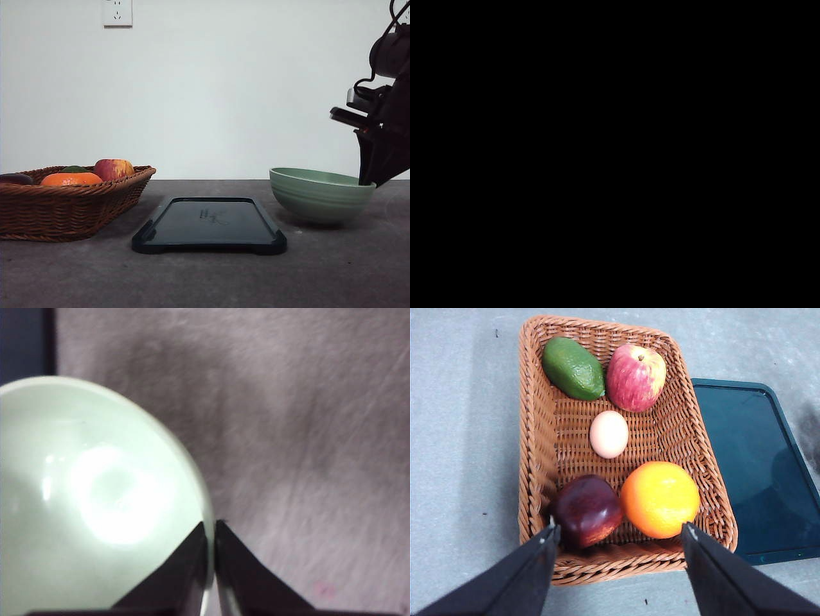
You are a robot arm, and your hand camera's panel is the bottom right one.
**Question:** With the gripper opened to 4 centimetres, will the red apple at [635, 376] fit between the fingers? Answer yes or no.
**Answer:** No

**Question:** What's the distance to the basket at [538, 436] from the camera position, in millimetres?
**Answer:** ~284 millimetres

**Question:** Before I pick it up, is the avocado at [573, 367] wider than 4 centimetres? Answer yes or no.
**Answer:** Yes

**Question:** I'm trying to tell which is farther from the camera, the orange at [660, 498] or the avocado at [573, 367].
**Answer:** The avocado

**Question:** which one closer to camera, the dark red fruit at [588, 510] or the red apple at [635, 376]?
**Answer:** The dark red fruit

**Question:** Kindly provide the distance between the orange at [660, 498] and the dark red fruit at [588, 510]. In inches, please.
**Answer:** ~2.7 inches

